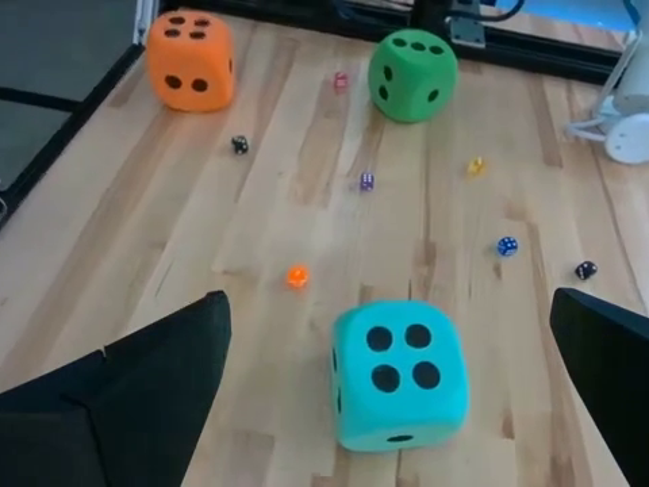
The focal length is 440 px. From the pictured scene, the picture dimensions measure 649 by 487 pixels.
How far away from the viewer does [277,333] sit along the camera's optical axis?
1.179 ft

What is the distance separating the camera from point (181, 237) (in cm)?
40.9

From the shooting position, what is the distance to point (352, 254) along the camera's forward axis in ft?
1.341

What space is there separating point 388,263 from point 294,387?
14.1cm

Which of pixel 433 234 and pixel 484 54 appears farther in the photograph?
pixel 484 54

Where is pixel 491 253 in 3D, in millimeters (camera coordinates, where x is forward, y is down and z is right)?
(419, 10, 164)

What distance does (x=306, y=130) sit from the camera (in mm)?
508

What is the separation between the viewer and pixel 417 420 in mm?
250

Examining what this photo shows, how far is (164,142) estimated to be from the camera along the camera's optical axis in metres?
0.479

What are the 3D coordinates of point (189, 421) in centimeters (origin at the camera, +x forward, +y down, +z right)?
(8.8, 3.5, -2.6)

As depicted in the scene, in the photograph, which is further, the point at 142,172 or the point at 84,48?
the point at 84,48

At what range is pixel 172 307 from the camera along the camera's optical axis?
1.205 feet

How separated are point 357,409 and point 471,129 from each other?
40.0 centimetres

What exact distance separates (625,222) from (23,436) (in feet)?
1.783

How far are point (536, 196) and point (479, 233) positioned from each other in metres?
0.096

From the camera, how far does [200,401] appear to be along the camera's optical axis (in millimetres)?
92

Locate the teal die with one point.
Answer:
[396,372]
